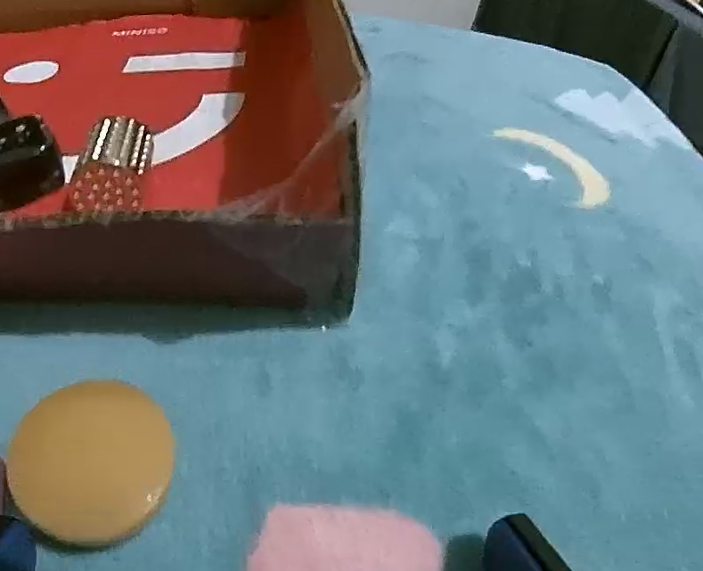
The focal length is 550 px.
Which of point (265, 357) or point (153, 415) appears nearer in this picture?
point (153, 415)

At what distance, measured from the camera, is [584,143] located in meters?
0.27

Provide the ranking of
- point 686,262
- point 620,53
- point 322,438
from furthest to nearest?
point 620,53 → point 686,262 → point 322,438

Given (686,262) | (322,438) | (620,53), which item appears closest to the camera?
(322,438)

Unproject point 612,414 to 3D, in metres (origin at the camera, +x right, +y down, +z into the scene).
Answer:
(0.079, 0.035, 0.146)

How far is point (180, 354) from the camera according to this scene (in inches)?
5.45

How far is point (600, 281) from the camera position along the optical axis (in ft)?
0.62

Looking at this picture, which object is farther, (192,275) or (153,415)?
(192,275)

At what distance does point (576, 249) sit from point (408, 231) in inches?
2.70

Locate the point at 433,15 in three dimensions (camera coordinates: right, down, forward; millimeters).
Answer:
(231, -693, 1275)

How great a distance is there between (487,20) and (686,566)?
54.30 inches

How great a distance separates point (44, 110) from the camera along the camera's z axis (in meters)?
0.22

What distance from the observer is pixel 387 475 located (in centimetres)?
12.3

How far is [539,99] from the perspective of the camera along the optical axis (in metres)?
0.31

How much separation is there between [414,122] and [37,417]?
207mm

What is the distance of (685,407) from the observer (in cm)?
15.3

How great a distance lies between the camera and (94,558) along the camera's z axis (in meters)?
0.10

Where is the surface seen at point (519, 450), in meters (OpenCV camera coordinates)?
(0.045, 0.041, 0.133)

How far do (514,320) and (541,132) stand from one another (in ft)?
0.49

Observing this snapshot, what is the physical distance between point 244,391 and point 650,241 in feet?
0.61

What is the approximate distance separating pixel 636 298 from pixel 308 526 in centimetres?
14.7

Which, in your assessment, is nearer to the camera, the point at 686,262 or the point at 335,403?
the point at 335,403

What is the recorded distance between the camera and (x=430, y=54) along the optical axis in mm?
330
